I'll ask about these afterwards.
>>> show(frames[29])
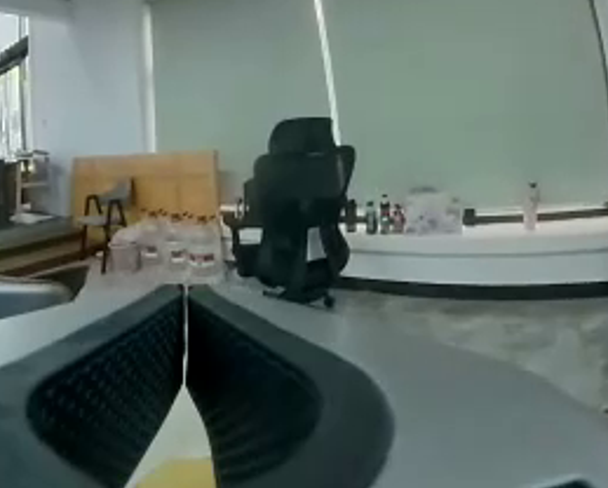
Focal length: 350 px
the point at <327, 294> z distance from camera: 2.5 m
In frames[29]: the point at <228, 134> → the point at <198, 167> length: 0.4 m
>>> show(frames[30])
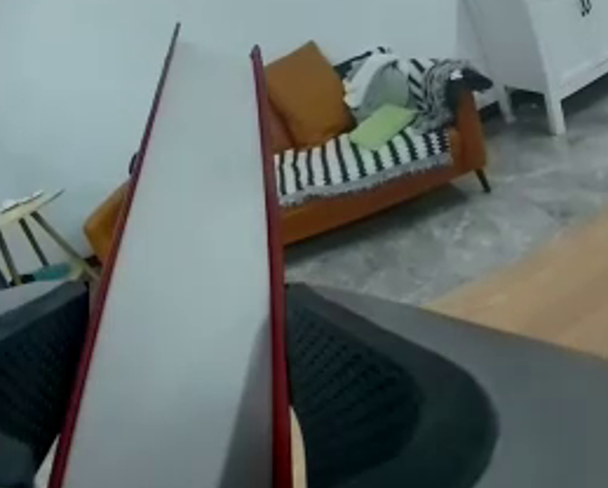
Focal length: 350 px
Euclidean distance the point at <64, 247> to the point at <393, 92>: 1.8 m
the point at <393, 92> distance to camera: 1.5 m
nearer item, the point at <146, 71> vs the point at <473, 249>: the point at <473, 249>
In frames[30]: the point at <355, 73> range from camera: 1.6 m
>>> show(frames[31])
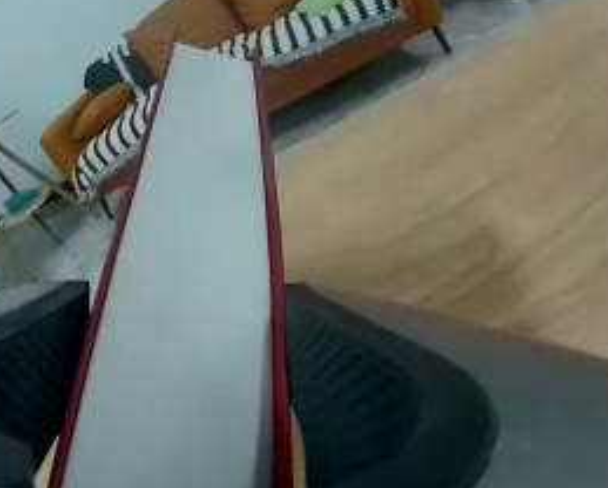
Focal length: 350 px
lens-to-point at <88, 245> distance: 1.6 m
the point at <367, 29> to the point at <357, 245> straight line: 1.1 m
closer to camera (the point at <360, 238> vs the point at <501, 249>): the point at <501, 249>
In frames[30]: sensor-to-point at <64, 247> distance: 1.7 m
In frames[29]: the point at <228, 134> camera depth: 2.9 m
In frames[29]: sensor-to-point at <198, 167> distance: 2.8 m
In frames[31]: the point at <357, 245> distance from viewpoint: 0.3 m
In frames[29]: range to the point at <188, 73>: 2.8 m
